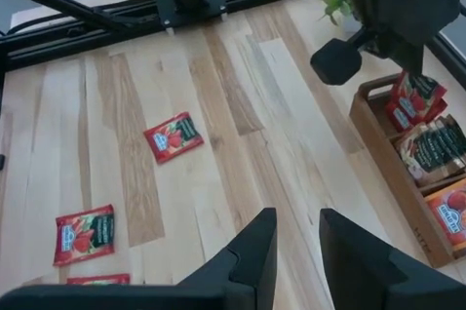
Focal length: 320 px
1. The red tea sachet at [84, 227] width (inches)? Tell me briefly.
Maybe 2.9 in.
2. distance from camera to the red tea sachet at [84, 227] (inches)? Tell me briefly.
Around 16.0 in.
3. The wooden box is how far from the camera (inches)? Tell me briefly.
Roughly 16.7 in from the viewpoint.
